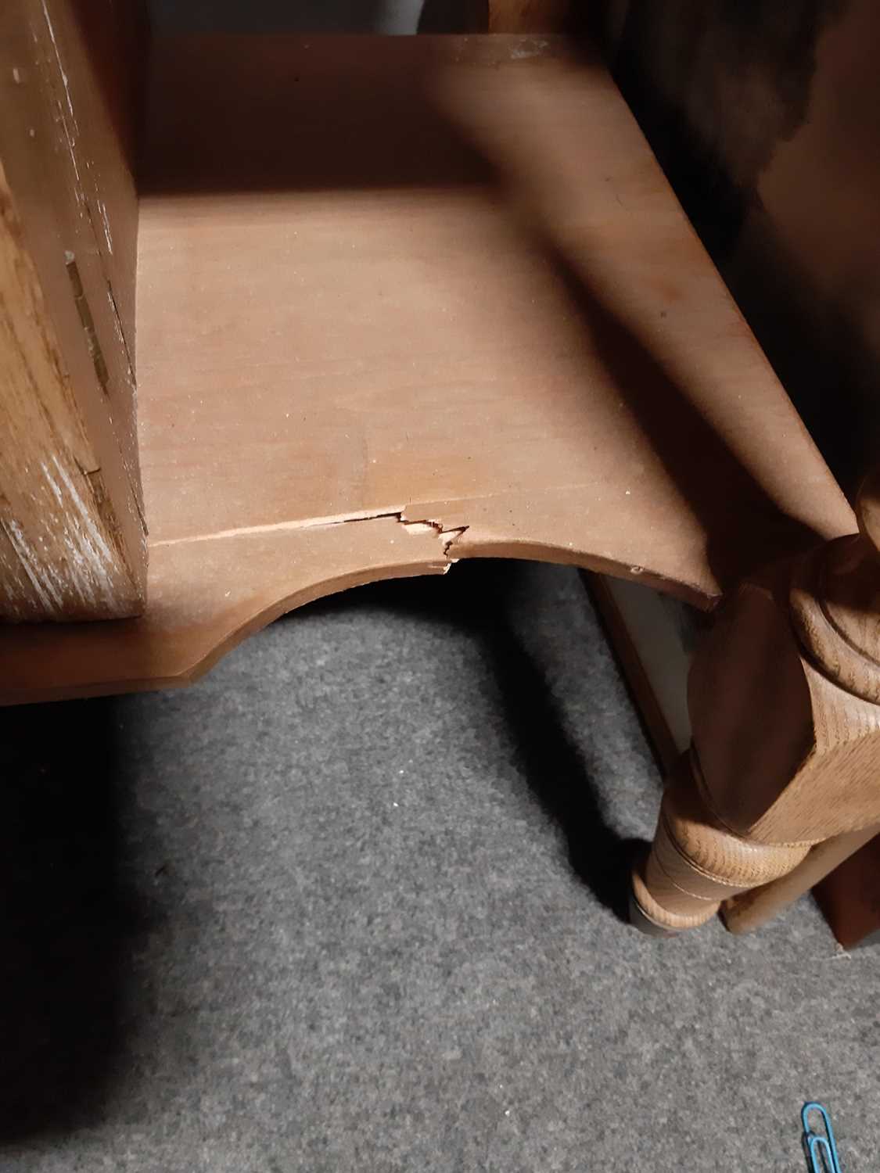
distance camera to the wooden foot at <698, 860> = 0.430 m
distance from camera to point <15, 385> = 0.309 m
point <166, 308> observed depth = 0.412 m
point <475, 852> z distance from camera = 0.576 m
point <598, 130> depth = 0.472 m
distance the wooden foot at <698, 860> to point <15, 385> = 0.257 m
